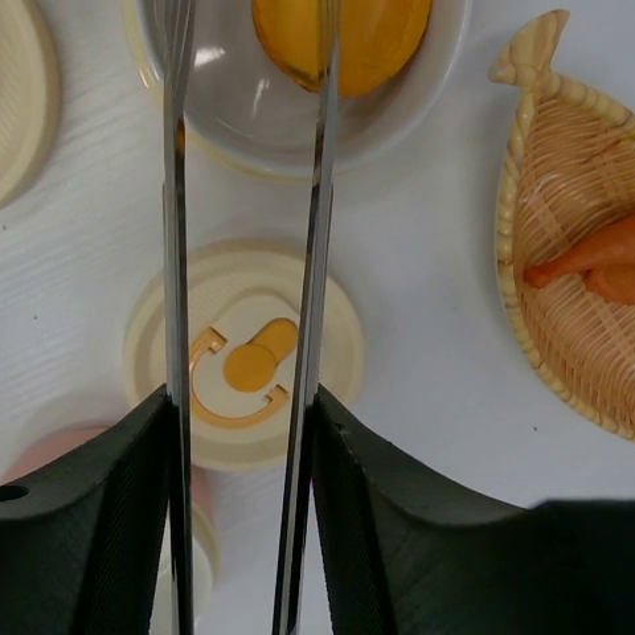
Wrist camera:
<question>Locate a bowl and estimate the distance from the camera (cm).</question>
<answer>(226, 132), 19 centimetres</answer>
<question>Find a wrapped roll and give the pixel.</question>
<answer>No wrapped roll in this image.</answer>
